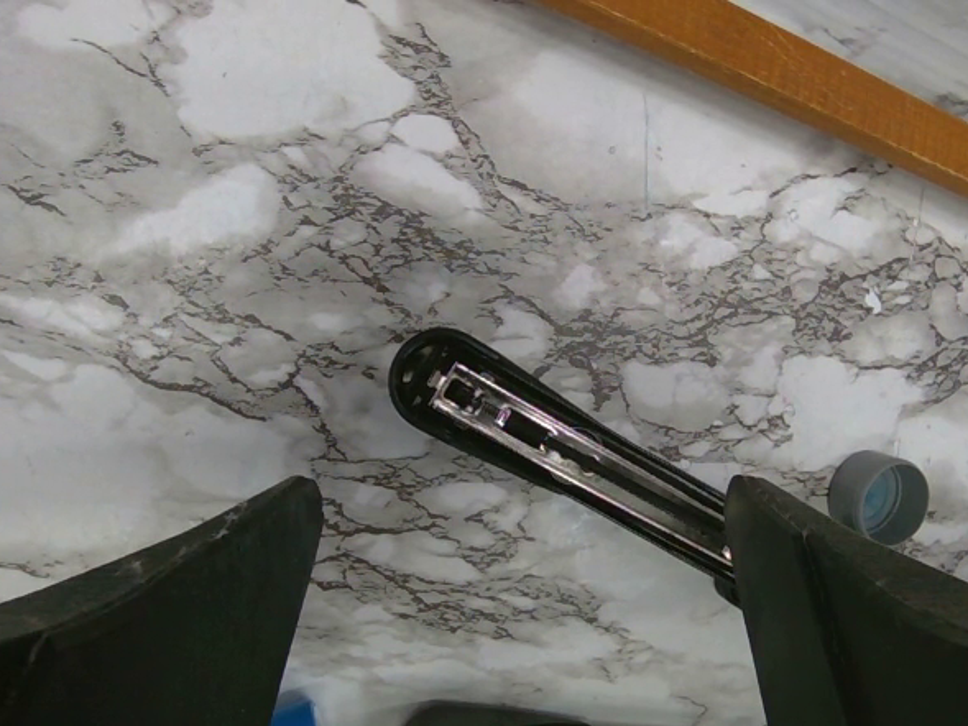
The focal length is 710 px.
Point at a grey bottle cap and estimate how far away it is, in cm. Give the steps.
Location: (880, 491)
Opposite edges: (835, 472), (925, 517)
Apparent size = √((925 - 835)² + (517 - 472)²) = 101 px
Physical size ≈ 3.7 cm
Distance = focal length · physical size / apparent size = 710 · 3.7 / 101 = 26.0 cm
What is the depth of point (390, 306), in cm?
20.0
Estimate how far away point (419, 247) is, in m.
0.20
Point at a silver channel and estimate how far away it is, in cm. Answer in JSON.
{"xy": [488, 418], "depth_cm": 20.1}
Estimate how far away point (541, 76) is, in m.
0.20
